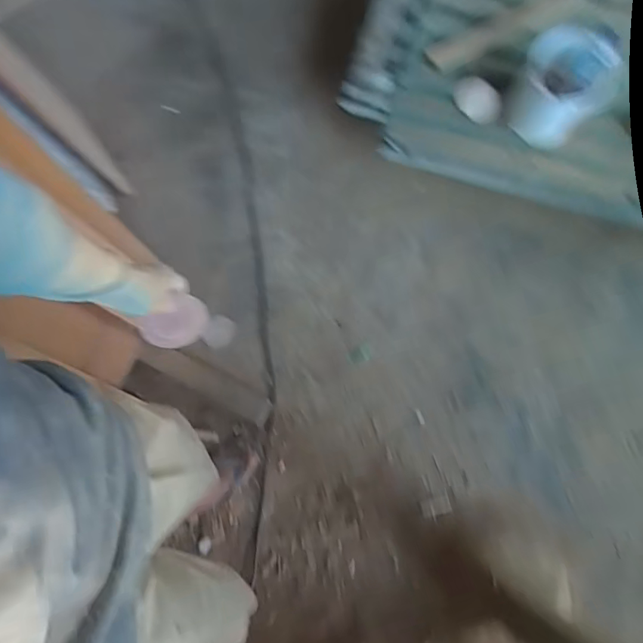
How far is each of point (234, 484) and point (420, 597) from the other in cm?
52.9

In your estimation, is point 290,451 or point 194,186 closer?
point 290,451

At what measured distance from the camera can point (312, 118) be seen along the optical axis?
1.588 meters

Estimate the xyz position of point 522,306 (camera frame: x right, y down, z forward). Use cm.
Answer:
(66.4, -4.8, 158.6)

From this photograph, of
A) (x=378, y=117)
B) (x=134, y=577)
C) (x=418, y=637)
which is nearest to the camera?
(x=134, y=577)

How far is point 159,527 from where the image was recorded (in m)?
0.594

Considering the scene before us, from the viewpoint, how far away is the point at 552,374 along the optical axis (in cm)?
158.1

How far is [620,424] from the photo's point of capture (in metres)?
1.491

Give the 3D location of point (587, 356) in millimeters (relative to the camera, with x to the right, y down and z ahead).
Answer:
(860, 115, 1551)

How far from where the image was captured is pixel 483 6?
57.01 inches

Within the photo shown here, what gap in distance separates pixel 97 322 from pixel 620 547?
151.2 cm

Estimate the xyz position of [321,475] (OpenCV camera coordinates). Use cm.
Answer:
(-0.1, 40.7, 126.7)

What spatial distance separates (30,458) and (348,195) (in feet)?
4.297

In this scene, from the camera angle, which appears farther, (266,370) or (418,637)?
(266,370)

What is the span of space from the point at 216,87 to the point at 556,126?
3.701 ft

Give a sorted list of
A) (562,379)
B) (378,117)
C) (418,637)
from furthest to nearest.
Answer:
(562,379) → (378,117) → (418,637)

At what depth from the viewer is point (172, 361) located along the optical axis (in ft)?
4.383

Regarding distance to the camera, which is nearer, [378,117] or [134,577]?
[134,577]

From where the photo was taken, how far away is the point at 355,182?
1470 millimetres

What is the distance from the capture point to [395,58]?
1364mm

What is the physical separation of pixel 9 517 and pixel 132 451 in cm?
31.6

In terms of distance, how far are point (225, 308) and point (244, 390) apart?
268 millimetres

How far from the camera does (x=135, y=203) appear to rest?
1.441 metres
